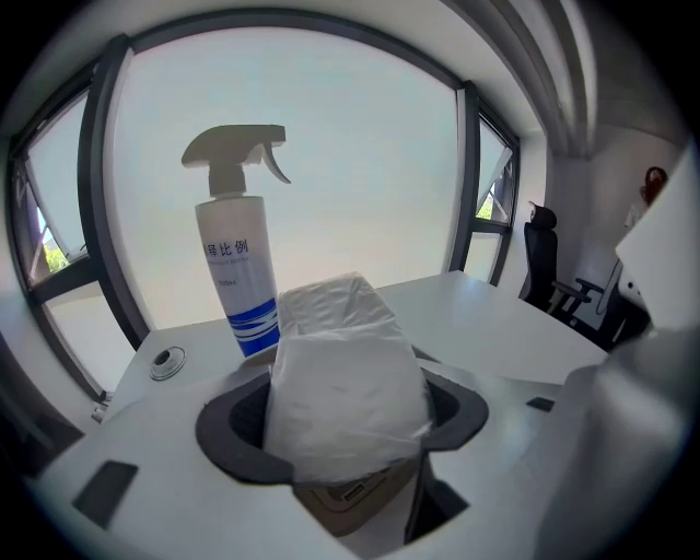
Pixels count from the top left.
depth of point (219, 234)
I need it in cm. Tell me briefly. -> Somewhere near 11.0 cm.
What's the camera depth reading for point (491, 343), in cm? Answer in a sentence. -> Point (491, 343) sits about 19.4 cm away.
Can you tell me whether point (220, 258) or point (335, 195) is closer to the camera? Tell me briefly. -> Point (220, 258), by the look of it.
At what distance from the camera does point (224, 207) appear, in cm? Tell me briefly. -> About 10.8 cm.
